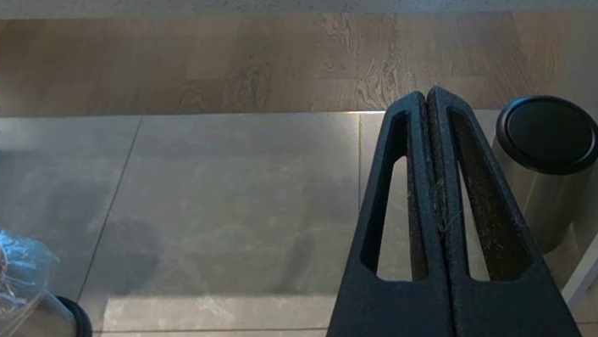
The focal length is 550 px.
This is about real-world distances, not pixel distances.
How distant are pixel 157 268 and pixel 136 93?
54.7cm

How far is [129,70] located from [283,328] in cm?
89.2

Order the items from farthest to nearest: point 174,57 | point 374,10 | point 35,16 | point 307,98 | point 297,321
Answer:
point 174,57 → point 307,98 → point 297,321 → point 35,16 → point 374,10

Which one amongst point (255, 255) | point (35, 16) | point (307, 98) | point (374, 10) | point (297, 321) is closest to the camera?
point (374, 10)

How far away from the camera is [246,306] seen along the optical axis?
116.1 centimetres

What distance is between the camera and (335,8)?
48.2 cm

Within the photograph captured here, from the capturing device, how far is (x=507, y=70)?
145.7 centimetres

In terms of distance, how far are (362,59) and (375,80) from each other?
9.2cm

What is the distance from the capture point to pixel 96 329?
1.177 m

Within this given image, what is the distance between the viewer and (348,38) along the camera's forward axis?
159.9cm

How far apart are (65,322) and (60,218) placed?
31.0 cm

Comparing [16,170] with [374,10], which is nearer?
[374,10]

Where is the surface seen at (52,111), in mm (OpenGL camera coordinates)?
(-653, 156, -1555)

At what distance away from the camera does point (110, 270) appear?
1251 millimetres

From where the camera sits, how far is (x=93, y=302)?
3.977 feet

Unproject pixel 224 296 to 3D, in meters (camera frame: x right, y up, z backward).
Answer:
(-0.150, -0.264, -1.180)

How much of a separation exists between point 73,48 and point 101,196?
0.571 metres

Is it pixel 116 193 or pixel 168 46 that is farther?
pixel 168 46

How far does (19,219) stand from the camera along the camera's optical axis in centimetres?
135.9

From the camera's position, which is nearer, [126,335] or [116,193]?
[126,335]

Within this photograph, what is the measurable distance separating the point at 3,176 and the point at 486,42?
52.23 inches

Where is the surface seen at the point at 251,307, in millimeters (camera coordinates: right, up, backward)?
(-93, -283, -1157)

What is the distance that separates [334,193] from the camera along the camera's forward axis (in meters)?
1.291
